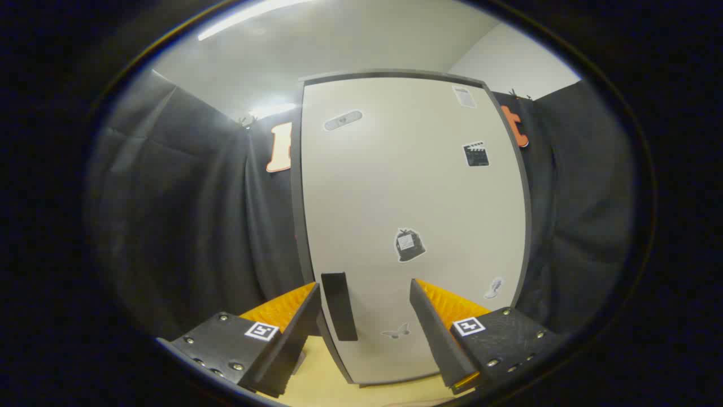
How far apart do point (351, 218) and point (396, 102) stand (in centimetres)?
22.9

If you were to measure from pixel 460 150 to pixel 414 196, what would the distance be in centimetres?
11.7

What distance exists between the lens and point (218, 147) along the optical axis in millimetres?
650

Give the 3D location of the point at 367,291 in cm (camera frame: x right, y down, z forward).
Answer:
(0.2, 13.7, 24.8)

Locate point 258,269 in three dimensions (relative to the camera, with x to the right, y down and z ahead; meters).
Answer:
(-0.539, 0.338, 0.769)

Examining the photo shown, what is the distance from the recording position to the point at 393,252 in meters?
0.25

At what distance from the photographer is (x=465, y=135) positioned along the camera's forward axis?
0.25m

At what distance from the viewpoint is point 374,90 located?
10.10 inches

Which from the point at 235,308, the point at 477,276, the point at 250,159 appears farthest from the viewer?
the point at 250,159

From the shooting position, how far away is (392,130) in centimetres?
25.2

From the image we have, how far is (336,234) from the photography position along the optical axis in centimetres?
25.3

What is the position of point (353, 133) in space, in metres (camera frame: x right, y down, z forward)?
(-0.020, -0.134, 0.255)

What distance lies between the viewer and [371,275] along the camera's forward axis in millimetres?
249

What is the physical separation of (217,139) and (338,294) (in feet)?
3.21

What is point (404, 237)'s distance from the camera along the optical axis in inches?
9.77

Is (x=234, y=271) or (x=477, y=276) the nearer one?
(x=477, y=276)

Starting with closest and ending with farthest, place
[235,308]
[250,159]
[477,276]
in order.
[477,276], [235,308], [250,159]

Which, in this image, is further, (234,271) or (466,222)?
(234,271)

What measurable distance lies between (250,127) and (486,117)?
119.5cm

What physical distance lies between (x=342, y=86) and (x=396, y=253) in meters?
0.33

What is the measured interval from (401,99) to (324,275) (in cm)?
34.4

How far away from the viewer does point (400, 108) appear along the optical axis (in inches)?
9.97

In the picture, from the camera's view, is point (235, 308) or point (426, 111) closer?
point (426, 111)
